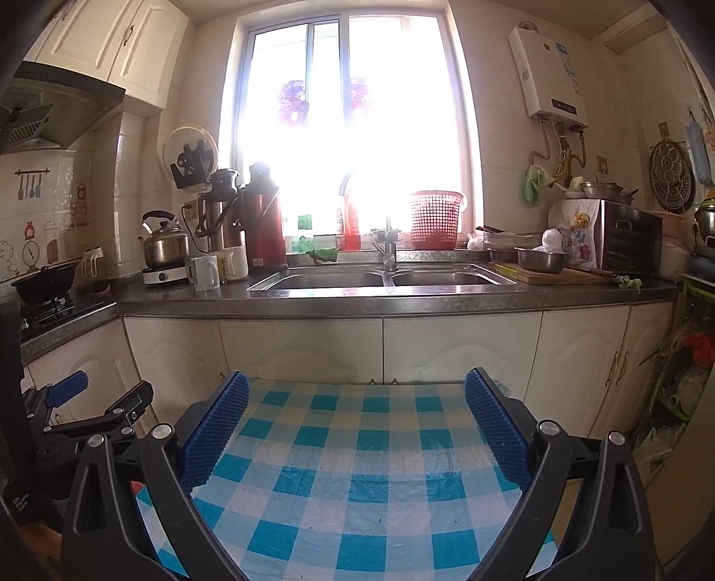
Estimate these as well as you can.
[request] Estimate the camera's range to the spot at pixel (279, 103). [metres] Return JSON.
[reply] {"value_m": 1.076}
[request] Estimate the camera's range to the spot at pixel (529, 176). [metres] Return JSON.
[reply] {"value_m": 0.899}
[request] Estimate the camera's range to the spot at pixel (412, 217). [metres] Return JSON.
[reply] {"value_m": 1.021}
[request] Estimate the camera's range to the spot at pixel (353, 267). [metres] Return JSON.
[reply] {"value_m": 1.029}
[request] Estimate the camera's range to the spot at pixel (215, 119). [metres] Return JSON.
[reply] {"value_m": 0.959}
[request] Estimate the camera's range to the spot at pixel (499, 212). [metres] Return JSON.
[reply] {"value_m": 1.010}
